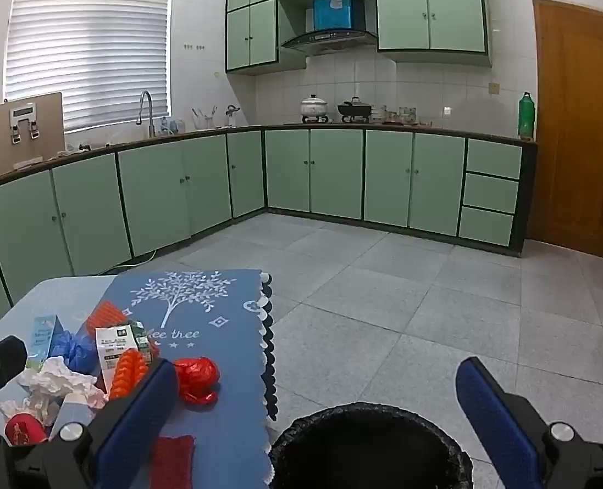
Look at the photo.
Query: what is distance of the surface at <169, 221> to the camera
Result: 217.0 cm
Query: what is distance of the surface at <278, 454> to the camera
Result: 48.8 cm
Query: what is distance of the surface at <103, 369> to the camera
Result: 33.3 cm
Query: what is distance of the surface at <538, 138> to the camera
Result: 197.9 cm
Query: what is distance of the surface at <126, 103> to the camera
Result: 218.9 cm
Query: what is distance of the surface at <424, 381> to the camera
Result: 101.0 cm
